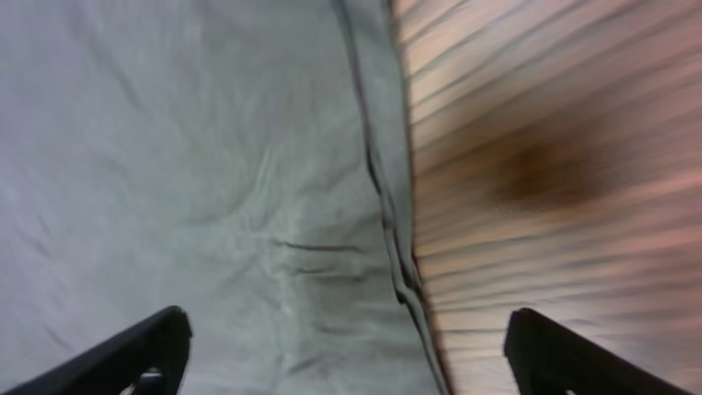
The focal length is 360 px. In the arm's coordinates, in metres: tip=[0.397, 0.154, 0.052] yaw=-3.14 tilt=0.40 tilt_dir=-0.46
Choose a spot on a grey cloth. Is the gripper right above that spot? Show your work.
Grey cloth: pixel (205, 154)
Going straight down, the gripper lands at: (399, 246)
Error right in the picture ≈ -0.100 m
Error up in the picture ≈ 0.033 m
Picture right, in the arm's axes = (cos(yaw), sin(yaw)) = (cos(-3.14), sin(-3.14)) = (-1.000, -0.002)
Picture up, in the arm's axes = (-sin(yaw), cos(yaw)) = (0.002, -1.000)
Move = error right · picture right + error up · picture up = -0.100 · (-1.000, -0.002) + 0.033 · (0.002, -1.000) = (0.100, -0.033) m
New position = tip + move = (0.397, 0.154) + (0.100, -0.033) = (0.497, 0.121) m
Length of the move = √(0.100² + (-0.033)²) = 0.105 m
Lined up (within 0.02 m)? 0.105 ≥ 0.02, so no
